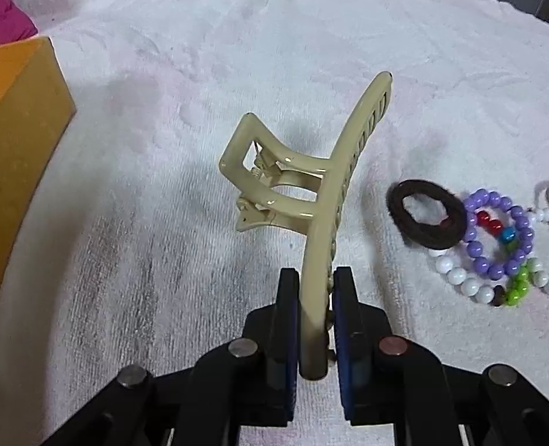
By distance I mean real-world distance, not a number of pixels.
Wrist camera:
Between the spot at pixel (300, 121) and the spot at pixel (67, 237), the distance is 0.163 m.
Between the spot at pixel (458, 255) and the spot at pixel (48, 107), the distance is 0.266 m.
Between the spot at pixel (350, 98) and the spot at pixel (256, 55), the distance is 0.094 m.
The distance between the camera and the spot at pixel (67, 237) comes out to 0.175 m.
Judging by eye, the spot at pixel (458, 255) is 0.179 m from the camera.
